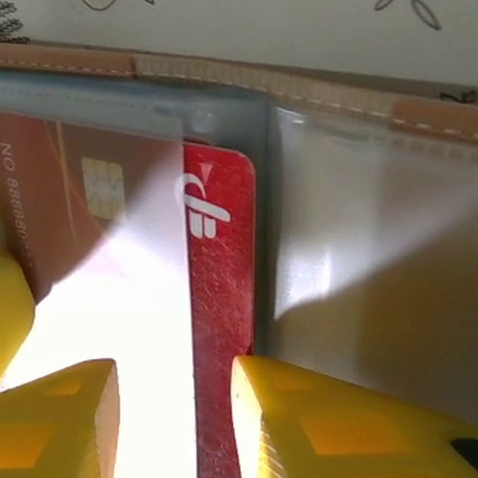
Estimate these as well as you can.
Gripper-to-card holder @ (443, 236) alignment offset, please.
Options: right by 34 millimetres; up by 34 millimetres | left by 34 millimetres; down by 34 millimetres | left by 34 millimetres; up by 34 millimetres | right by 34 millimetres; down by 34 millimetres
Answer:
right by 34 millimetres; up by 34 millimetres
How far should you strafe to line up with the red credit card @ (219, 177)?
Answer:
right by 6 millimetres
